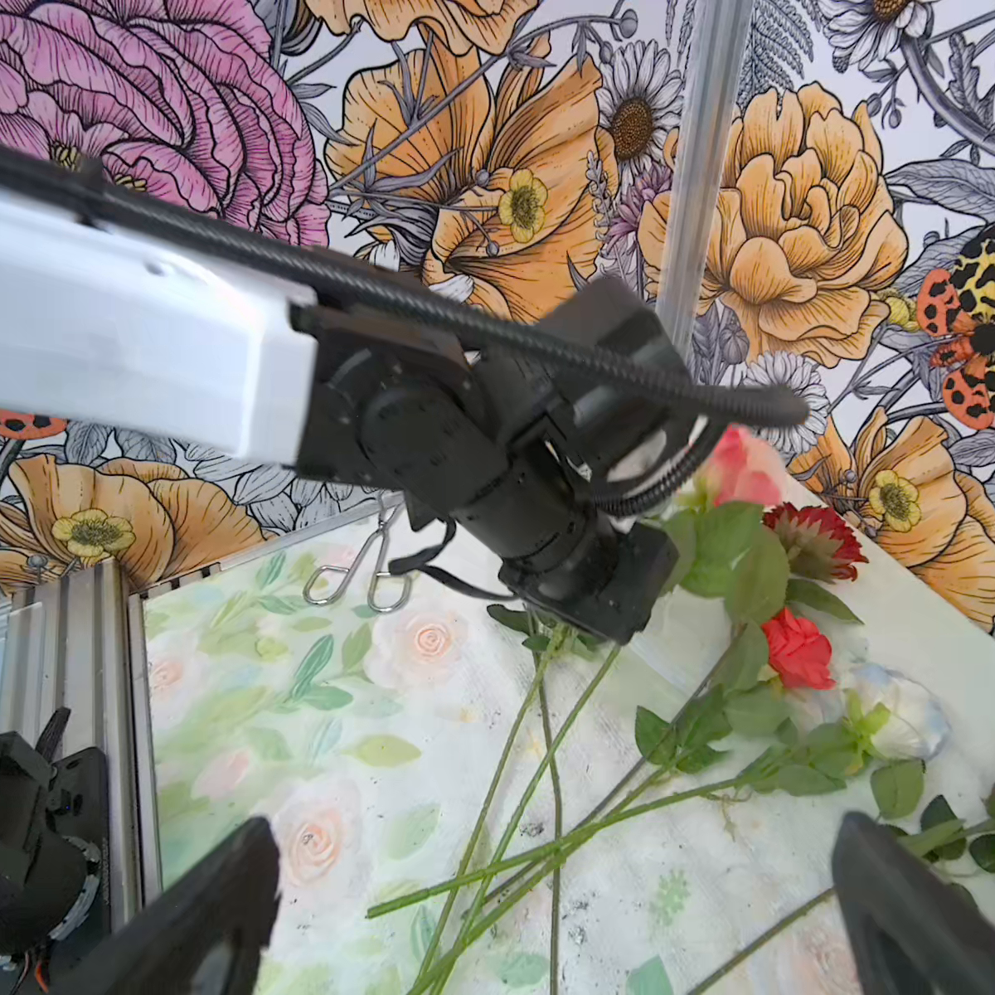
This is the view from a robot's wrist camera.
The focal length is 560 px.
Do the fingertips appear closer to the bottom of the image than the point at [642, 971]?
No.
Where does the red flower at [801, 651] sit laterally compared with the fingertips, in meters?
Roughly 0.20 meters to the right for the red flower at [801, 651].
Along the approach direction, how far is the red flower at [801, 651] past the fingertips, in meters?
Still 0.31 meters.
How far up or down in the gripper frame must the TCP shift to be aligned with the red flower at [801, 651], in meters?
The TCP, moving up or down in the tool frame to center on the red flower at [801, 651], needs to go 0.21 meters down.
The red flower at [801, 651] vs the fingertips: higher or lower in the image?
The red flower at [801, 651] is higher in the image.
